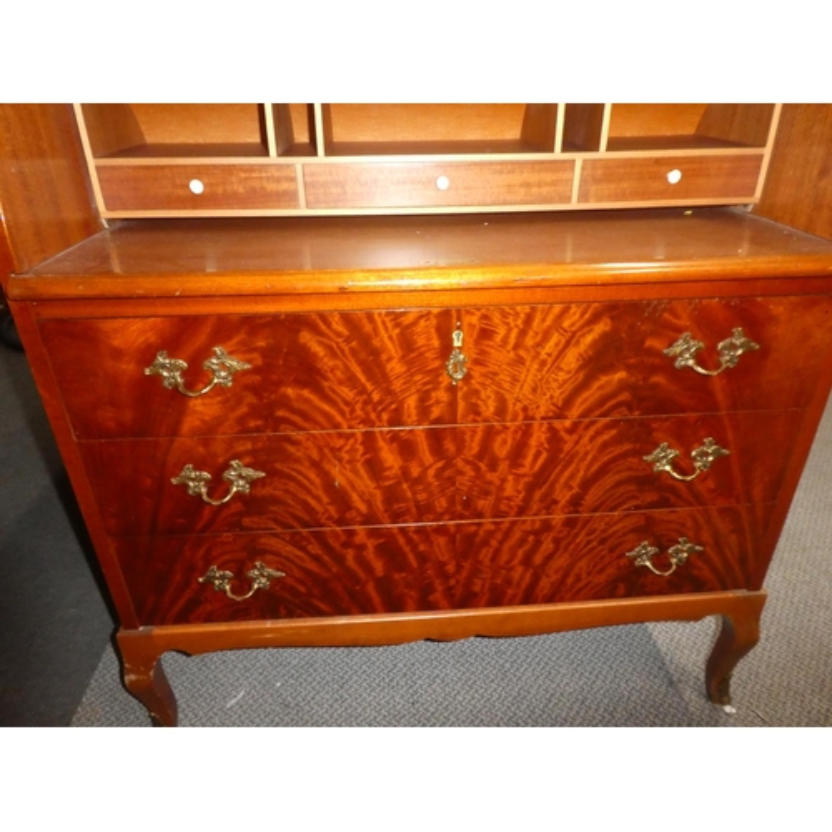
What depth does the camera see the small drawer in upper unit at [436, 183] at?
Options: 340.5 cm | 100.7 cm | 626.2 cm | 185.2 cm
100.7 cm
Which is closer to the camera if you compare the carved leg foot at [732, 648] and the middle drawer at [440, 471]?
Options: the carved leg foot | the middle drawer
the middle drawer
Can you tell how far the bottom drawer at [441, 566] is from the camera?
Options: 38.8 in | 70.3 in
38.8 in
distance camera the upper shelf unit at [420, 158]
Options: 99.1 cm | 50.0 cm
99.1 cm
